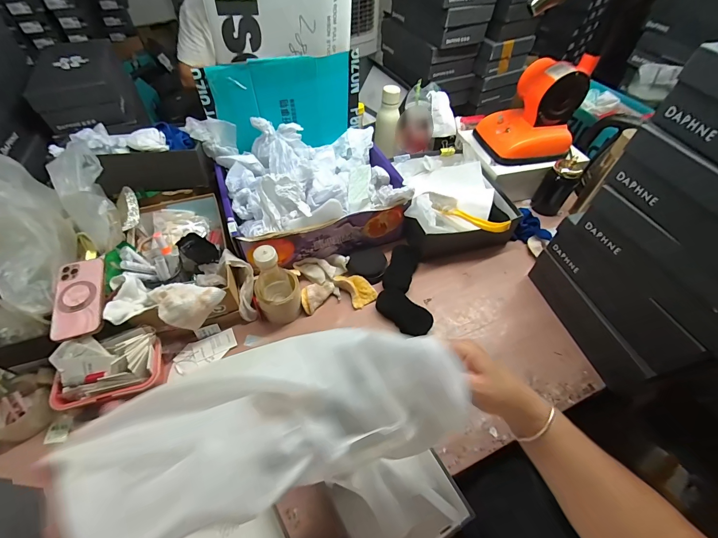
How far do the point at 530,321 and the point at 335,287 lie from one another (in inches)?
17.05

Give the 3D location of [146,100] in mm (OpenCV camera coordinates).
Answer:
(-1263, -1005, 1895)

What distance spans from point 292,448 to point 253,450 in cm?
2.8

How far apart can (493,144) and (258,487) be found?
0.91 m

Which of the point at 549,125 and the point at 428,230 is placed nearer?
the point at 428,230

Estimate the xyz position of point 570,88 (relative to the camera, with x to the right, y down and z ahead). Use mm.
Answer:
(489, -418, 748)

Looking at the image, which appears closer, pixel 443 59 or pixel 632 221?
pixel 632 221

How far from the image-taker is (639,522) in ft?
0.99

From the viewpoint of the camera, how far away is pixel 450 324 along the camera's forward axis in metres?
0.68

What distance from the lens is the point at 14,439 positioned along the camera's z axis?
0.51 meters

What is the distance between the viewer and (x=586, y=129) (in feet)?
3.11

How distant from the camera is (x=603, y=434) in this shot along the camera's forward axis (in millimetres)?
931

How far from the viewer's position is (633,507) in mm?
307

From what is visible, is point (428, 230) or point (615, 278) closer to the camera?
point (615, 278)

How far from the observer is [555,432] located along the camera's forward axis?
0.34m

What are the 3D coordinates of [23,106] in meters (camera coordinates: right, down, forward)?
(-0.767, -0.371, 0.724)

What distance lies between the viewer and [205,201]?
0.76 metres

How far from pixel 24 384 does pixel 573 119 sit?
146.3cm

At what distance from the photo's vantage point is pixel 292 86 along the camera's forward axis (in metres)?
0.70

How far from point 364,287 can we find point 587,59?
72.6 centimetres

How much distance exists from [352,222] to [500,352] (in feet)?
1.34

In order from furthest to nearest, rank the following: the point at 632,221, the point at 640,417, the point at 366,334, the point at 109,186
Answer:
the point at 640,417
the point at 109,186
the point at 632,221
the point at 366,334

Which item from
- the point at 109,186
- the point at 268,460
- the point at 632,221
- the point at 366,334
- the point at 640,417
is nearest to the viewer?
the point at 268,460
